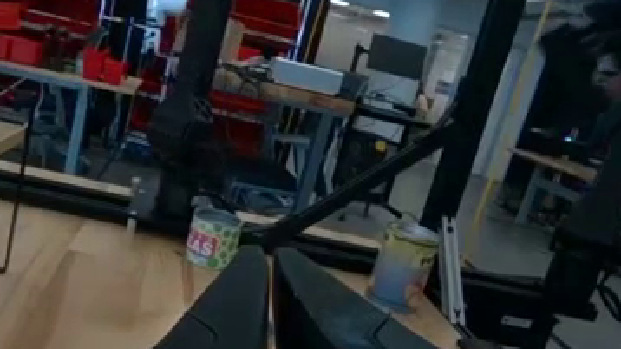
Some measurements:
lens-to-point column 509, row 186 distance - 458.0 centimeters.
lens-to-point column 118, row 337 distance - 47.5 centimeters.
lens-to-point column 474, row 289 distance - 90.3 centimeters.
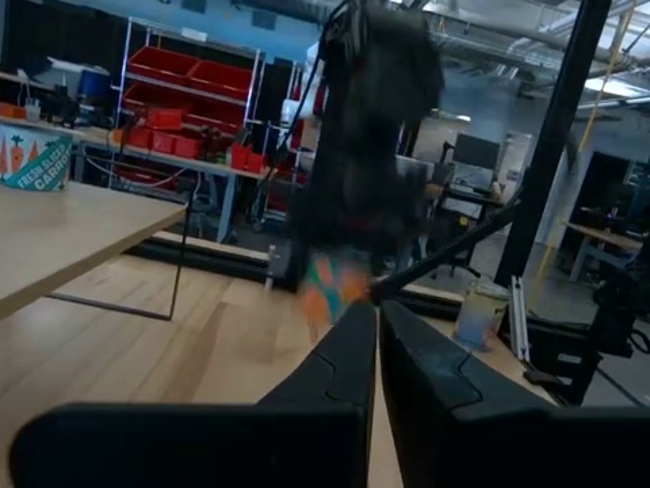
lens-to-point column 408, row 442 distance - 8.0 centimeters.
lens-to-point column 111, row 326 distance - 52.3 centimeters.
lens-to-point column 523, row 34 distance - 418.8 centimeters.
